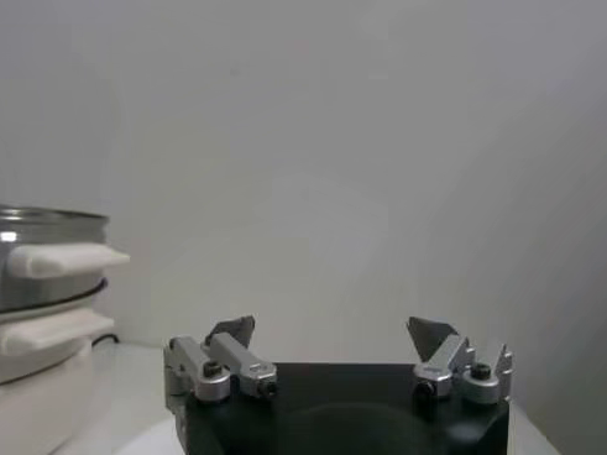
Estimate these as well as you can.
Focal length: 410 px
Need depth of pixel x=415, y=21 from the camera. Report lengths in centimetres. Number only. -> 61.3
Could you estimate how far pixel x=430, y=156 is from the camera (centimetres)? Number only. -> 61.8
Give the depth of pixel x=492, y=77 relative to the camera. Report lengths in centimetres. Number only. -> 60.2
